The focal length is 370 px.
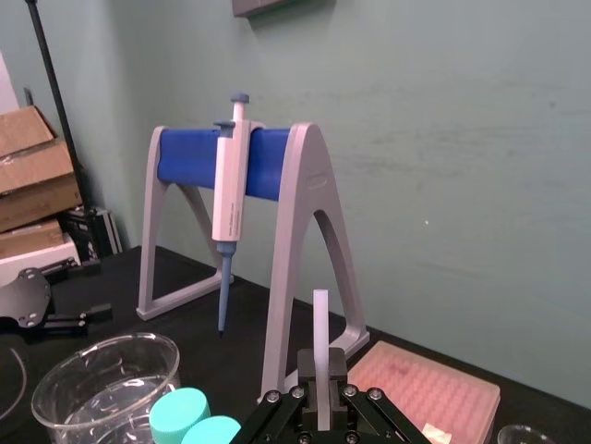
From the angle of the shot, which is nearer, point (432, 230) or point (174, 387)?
point (174, 387)

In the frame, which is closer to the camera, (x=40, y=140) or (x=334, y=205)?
(x=334, y=205)

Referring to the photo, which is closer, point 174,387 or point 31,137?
point 174,387

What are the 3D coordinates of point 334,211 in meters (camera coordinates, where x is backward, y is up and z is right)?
(-0.366, 0.017, 0.036)

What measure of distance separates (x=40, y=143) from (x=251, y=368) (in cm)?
161.6

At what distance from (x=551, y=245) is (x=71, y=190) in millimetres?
1790

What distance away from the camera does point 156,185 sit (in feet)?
1.674

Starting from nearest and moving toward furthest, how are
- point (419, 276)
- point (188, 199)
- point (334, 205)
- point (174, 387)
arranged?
point (174, 387), point (334, 205), point (188, 199), point (419, 276)

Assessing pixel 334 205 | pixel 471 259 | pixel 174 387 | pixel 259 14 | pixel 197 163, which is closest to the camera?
pixel 174 387

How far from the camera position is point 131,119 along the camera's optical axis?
1291mm

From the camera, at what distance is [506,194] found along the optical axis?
0.581 meters

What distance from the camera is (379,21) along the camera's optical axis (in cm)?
62.9

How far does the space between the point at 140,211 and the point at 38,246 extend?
489 mm

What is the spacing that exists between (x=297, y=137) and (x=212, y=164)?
14.6cm

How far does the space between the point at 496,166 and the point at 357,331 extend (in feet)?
1.173

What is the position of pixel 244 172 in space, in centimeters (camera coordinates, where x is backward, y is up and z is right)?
(-36.3, 5.5, -5.5)

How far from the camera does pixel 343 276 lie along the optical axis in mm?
407

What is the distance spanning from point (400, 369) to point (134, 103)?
1.259 meters

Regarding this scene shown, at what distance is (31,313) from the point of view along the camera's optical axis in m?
0.349

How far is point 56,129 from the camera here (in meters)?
1.823

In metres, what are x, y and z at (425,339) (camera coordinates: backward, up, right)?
(-0.762, -0.235, 0.265)

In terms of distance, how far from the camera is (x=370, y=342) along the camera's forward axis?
45.2 cm

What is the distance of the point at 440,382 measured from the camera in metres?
0.317
